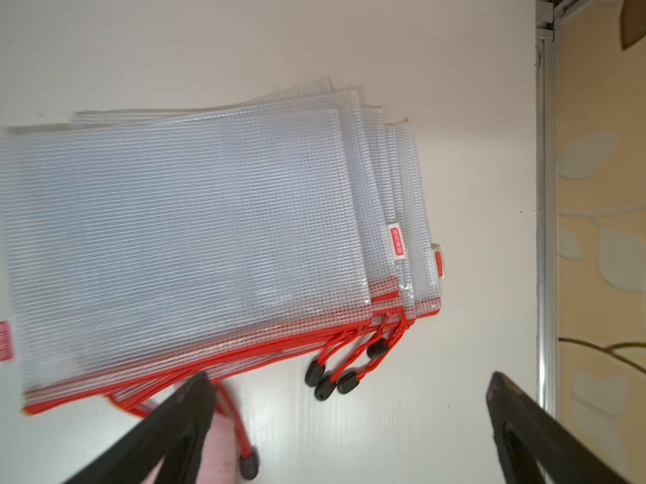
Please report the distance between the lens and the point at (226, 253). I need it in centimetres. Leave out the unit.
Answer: 22.8
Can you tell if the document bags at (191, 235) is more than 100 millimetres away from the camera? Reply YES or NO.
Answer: YES
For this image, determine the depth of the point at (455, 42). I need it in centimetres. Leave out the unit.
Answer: 26.8
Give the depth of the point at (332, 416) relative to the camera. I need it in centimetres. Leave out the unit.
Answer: 25.4
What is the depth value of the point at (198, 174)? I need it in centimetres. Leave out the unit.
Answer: 22.5
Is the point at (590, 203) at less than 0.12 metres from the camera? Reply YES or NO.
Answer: NO
